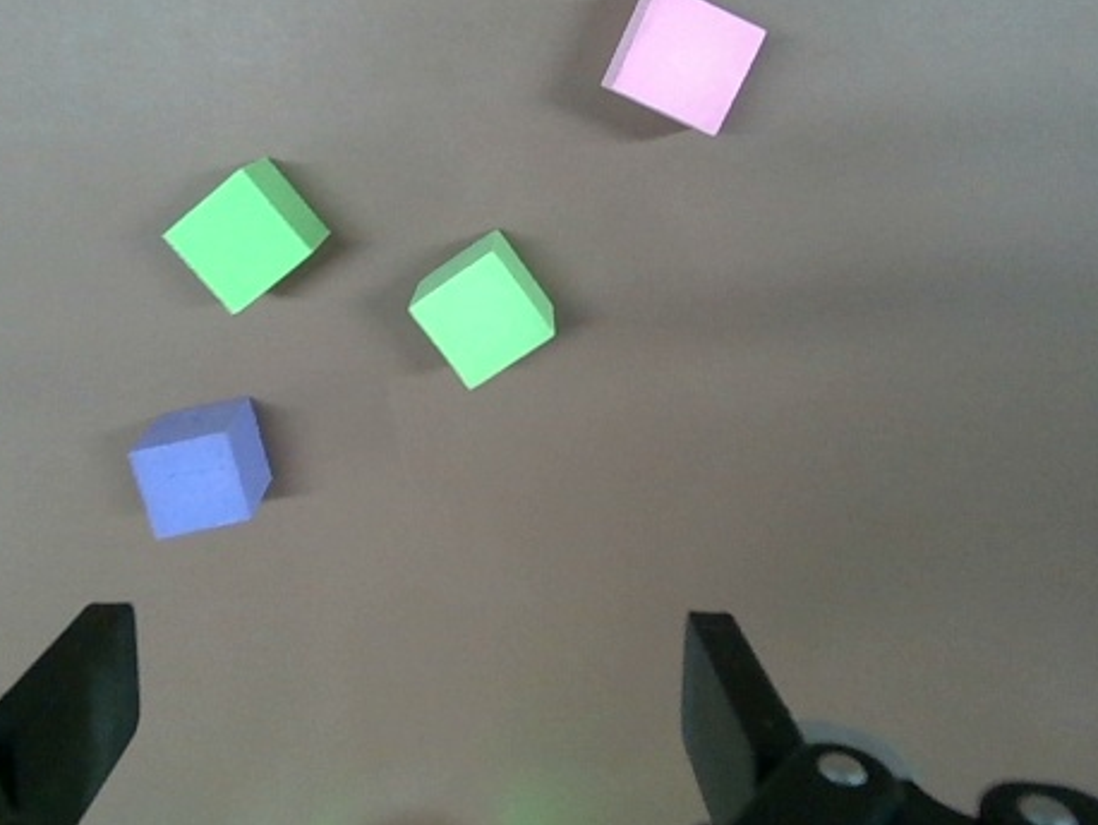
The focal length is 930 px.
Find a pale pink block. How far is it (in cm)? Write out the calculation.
Location: (684, 58)
Opposite edges: (627, 31), (740, 84)
Size in pixels = √((740 − 627)² + (84 − 31)²) = 125 px
Real size ≈ 6.6 cm
Distance from the camera = focal length × real size ÷ size in pixels = 930 × 6.6 ÷ 125 = 49.1 cm
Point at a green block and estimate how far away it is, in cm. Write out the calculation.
Location: (480, 308)
Opposite edges: (435, 344), (530, 278)
Size in pixels = √((530 − 435)² + (344 − 278)²) = 116 px
Real size ≈ 6.5 cm
Distance from the camera = focal length × real size ÷ size in pixels = 930 × 6.5 ÷ 116 = 52.1 cm
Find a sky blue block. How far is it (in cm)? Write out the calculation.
Location: (200, 464)
Opposite edges: (138, 484), (264, 452)
Size in pixels = √((264 − 138)² + (484 − 452)²) = 130 px
Real size ≈ 7.8 cm
Distance from the camera = focal length × real size ÷ size in pixels = 930 × 7.8 ÷ 130 = 55.8 cm
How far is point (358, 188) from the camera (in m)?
0.568
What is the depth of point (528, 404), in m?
0.601
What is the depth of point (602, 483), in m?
0.614
